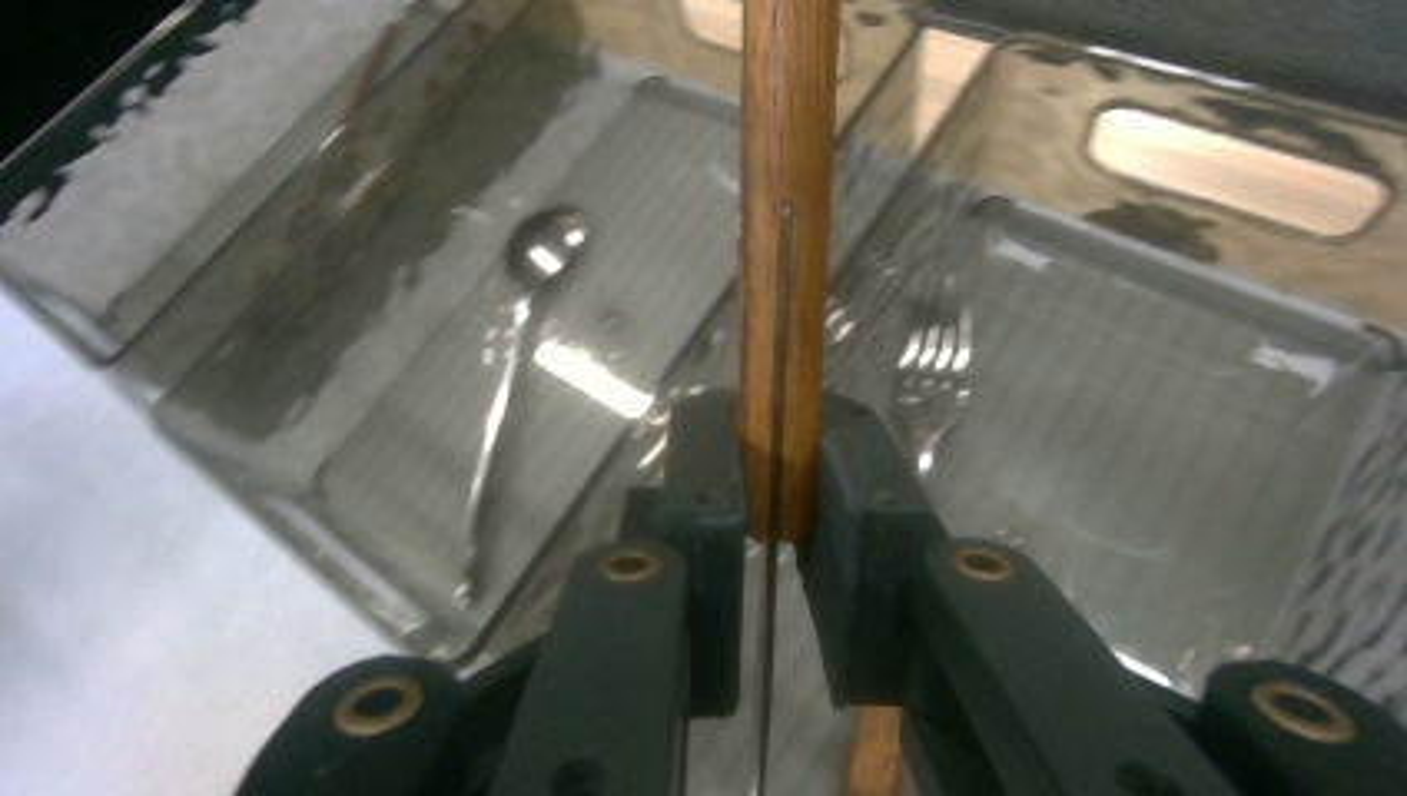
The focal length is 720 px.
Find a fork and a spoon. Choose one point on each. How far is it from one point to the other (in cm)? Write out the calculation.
Fork: at (930, 373), depth: about 26.9 cm
Spoon: at (549, 237), depth: about 33.4 cm
Difference in the image plane: about 16.9 cm
Depth difference = 33.4 - 26.9 = 6.5 cm
Straight-line distance = sqrt(difference in the image plane^2 + depth difference^2) = sqrt(16.9^2 + 6.5^2) = 18.1 cm
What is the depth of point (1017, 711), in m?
0.052
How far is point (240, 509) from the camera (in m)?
0.308
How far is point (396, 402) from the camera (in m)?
0.313
